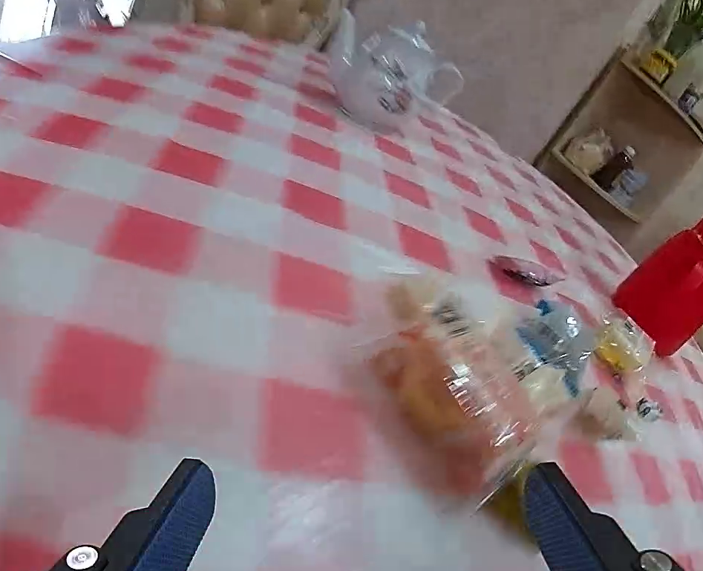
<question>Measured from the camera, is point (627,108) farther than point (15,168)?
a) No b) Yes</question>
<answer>b</answer>
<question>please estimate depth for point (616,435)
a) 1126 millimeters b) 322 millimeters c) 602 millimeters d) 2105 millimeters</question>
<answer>b</answer>
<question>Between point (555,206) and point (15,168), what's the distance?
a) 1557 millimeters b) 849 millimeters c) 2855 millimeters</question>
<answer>b</answer>
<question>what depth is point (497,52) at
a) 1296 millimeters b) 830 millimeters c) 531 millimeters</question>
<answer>a</answer>
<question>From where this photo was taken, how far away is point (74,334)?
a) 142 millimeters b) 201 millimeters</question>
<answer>b</answer>
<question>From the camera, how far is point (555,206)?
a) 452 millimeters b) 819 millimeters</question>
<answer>b</answer>
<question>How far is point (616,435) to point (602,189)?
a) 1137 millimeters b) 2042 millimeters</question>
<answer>a</answer>
